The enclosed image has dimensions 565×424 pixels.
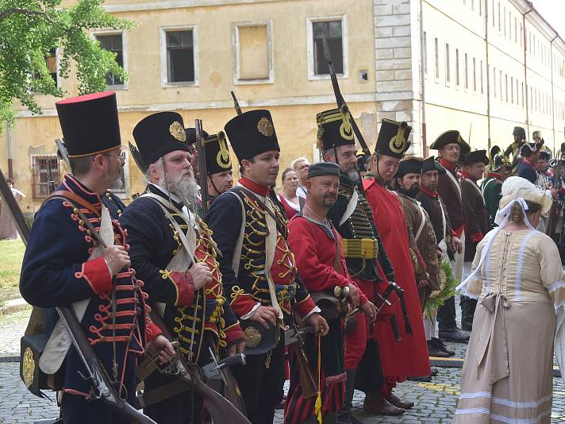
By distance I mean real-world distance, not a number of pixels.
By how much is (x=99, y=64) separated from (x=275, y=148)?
1704 centimetres

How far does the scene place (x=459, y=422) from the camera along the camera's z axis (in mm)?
6362

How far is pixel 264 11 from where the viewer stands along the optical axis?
94.7 feet

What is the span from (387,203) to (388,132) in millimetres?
609

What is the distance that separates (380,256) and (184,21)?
23228 mm

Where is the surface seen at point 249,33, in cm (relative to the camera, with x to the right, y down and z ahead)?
(-104, -563, 2910)

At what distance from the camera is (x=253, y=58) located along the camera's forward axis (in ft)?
95.7

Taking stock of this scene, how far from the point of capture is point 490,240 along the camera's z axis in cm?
658

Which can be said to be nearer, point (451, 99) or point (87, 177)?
point (87, 177)

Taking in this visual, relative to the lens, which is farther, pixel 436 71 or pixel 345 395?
pixel 436 71

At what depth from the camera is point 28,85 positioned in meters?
22.0

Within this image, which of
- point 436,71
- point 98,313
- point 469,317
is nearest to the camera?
point 98,313

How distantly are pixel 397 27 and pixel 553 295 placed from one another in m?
22.8

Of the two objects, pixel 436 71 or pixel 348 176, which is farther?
pixel 436 71

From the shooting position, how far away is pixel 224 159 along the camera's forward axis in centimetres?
716

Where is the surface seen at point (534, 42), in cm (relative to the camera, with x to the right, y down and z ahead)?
(1713, -1152, 6282)

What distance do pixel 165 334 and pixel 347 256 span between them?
2.66 meters

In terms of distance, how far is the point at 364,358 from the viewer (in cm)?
747

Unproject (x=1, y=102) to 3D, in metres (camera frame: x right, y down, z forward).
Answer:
(-6.90, -2.69, 22.60)

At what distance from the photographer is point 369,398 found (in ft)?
24.6

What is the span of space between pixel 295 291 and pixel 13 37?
16.3 meters

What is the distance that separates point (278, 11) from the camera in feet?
94.5

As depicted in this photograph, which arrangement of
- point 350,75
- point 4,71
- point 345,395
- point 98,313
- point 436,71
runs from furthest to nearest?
point 436,71 → point 350,75 → point 4,71 → point 345,395 → point 98,313
